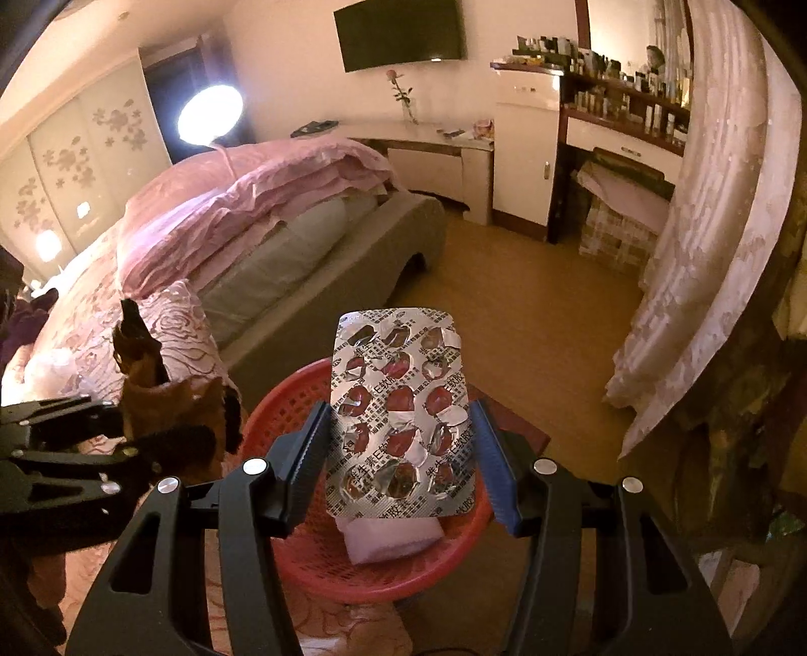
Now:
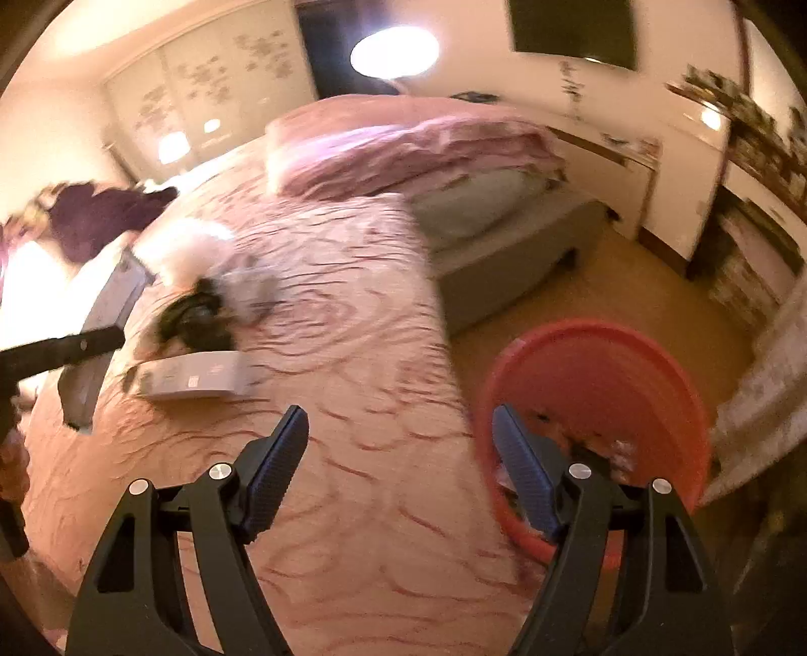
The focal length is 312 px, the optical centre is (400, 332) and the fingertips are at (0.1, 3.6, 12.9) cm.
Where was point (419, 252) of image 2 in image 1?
[186, 338]
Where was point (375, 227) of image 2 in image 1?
[155, 325]
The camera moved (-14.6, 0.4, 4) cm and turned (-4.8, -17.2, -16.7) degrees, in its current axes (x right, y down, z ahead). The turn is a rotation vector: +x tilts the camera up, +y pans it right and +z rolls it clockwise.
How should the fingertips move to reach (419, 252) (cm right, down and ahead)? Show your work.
Match in image 1: (186, 338)
Lens distortion: too large to triangulate
Depth by eye ≈ 29.2 cm
Right of the camera ≈ 1.9 cm
Down from the camera ≈ -7.7 cm
From the fingertips = (right, down, depth) - fingertips = (1.9, -7.7, 29.2) - (0.1, 3.6, 12.9) = (1.8, -11.3, 16.3) cm
Would closing now pinch that exact spot? no
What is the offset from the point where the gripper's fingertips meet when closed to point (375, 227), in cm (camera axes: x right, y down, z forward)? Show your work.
Match in image 1: (155, 325)
Lens distortion: too large to triangulate
Depth by eye ≈ 29.7 cm
Right of the camera ≈ -2.5 cm
Down from the camera ≈ -10.4 cm
From the fingertips = (right, down, depth) - fingertips = (-2.5, -10.4, 29.7) - (0.1, 3.6, 12.9) = (-2.6, -14.0, 16.8) cm
Would closing now pinch that exact spot? no
